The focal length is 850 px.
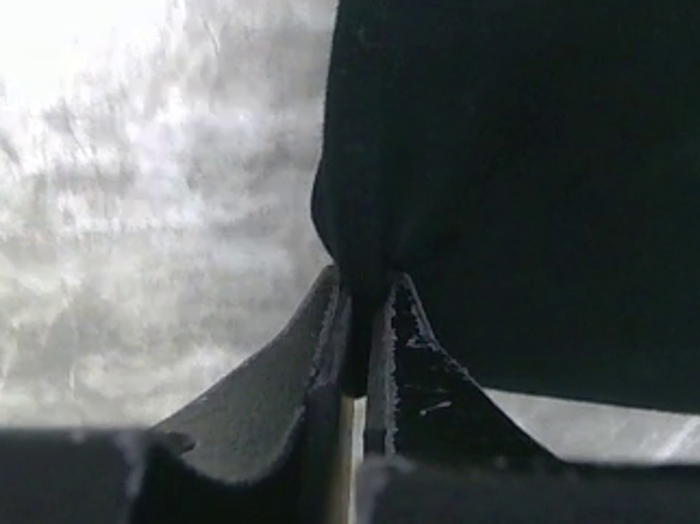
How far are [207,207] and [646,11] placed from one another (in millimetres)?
76

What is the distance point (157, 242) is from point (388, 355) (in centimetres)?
5.9

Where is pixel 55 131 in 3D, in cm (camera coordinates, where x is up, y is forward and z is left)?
(2.0, 13.3, 4.5)

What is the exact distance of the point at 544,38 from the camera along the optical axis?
0.402ft

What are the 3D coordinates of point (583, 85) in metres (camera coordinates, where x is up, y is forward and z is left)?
(0.027, 0.127, -0.036)

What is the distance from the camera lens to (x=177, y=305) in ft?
0.506

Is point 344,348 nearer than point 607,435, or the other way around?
point 344,348

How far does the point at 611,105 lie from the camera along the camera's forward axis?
0.129 metres

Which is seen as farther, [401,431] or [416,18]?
[416,18]

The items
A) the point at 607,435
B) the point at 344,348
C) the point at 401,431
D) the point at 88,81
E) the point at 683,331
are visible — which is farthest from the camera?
the point at 607,435

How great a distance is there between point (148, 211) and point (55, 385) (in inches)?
1.72

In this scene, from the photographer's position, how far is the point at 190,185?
14.0cm

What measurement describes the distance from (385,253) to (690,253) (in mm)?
53

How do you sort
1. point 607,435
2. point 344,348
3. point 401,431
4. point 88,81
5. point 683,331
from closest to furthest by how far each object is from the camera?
point 401,431 < point 344,348 < point 88,81 < point 683,331 < point 607,435

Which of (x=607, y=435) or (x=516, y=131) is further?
(x=607, y=435)

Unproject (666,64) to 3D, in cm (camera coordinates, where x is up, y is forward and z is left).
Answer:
(3.0, 12.5, -4.9)

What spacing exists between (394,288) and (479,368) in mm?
37

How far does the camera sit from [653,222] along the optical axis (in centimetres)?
14.1

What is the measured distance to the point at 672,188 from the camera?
5.41 inches

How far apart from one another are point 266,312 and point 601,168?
0.210ft

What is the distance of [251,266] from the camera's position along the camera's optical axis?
150mm

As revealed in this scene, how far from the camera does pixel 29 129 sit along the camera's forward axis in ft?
0.435

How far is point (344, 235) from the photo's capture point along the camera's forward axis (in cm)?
14.1
